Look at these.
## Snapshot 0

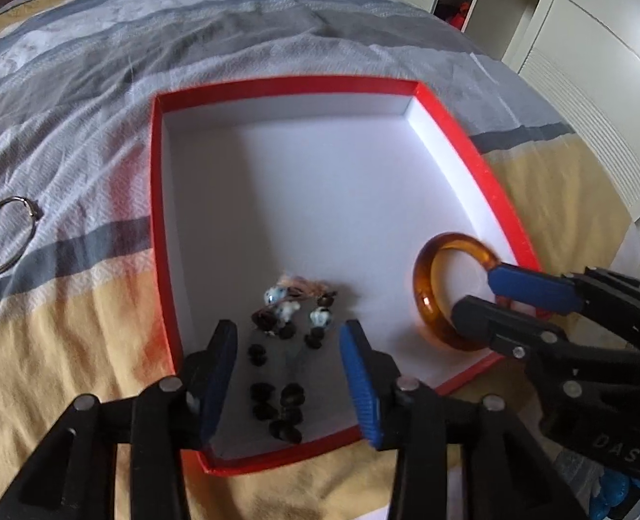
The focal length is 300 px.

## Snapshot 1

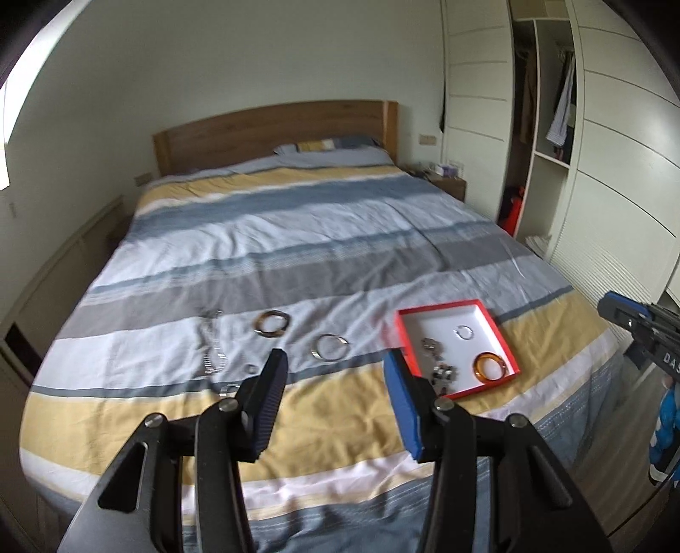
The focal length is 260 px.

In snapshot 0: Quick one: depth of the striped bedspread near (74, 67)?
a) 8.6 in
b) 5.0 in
a
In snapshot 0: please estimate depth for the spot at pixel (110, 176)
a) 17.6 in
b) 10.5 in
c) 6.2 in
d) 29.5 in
c
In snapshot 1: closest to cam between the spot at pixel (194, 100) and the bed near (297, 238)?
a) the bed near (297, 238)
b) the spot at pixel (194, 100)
a
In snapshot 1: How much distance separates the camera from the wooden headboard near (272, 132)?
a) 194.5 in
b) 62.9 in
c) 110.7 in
b
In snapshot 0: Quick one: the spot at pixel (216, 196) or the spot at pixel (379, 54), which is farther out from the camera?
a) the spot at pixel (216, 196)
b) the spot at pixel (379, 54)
b
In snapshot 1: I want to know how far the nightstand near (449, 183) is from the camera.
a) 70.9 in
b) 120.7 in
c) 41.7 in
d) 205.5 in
a
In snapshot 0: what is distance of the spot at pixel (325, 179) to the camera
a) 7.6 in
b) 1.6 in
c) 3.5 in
a
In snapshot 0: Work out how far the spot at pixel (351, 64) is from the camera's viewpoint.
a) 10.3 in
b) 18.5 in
a
